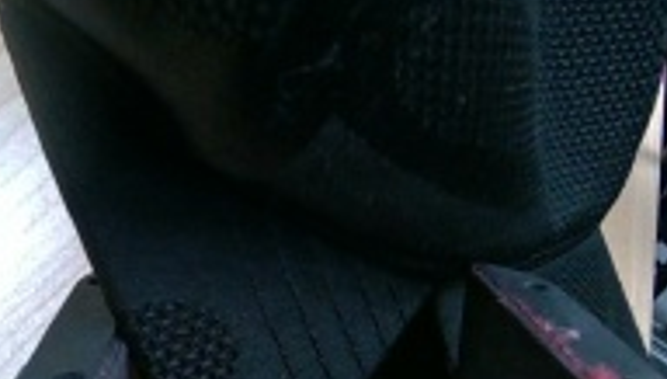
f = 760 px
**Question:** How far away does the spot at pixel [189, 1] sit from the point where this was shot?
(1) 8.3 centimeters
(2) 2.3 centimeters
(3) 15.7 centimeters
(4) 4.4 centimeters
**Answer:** (1) 8.3 centimeters

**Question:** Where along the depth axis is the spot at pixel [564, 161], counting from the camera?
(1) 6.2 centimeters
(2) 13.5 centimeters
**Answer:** (2) 13.5 centimeters

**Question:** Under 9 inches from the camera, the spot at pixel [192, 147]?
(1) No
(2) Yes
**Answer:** (2) Yes

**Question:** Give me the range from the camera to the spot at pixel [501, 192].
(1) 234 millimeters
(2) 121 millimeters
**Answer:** (2) 121 millimeters

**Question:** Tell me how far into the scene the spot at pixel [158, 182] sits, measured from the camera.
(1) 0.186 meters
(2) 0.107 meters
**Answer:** (2) 0.107 meters

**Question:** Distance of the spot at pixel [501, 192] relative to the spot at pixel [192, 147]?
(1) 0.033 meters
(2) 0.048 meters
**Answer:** (2) 0.048 meters

